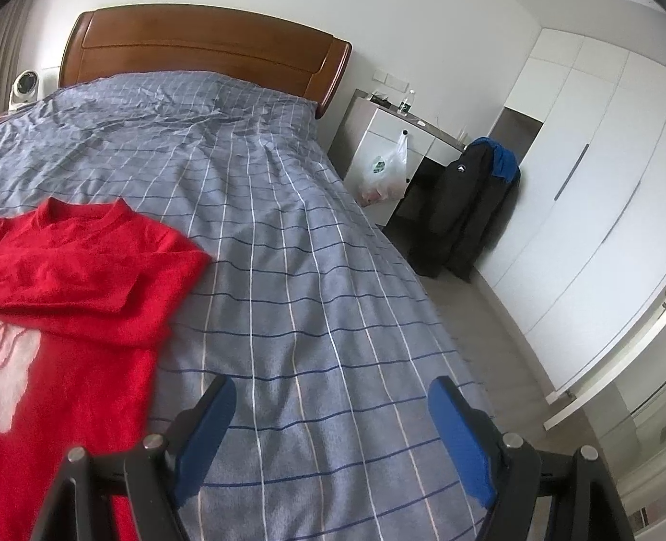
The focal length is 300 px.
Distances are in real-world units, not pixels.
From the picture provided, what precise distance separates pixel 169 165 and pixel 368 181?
4.173 feet

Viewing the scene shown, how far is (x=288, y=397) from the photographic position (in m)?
0.261

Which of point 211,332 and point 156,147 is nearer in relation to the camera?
point 211,332

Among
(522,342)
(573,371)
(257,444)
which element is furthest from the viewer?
(522,342)

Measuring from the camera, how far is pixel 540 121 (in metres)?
1.598

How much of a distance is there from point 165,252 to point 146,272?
0.039m

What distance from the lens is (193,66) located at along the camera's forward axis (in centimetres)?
121.5

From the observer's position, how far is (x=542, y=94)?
1.555 meters

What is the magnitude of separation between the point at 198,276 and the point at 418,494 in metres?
0.333

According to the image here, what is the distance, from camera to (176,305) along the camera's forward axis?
0.912 ft

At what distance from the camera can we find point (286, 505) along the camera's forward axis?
0.563 feet

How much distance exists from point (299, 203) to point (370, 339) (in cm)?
31.2

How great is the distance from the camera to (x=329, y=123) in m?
1.836

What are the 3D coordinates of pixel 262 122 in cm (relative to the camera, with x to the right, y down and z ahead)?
(-30.1, -64.9, 114.3)

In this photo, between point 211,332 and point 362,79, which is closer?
point 211,332

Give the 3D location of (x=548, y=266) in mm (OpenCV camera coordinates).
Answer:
(1345, -62, 1484)

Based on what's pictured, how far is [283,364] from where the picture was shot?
29.1 cm

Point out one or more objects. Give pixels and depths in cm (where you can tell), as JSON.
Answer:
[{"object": "bedspread", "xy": [303, 259], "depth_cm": 44.5}, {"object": "sweater", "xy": [49, 308]}, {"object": "plastic bag", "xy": [385, 169], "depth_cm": 159.1}, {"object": "dark jacket", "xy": [465, 207], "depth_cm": 164.3}]
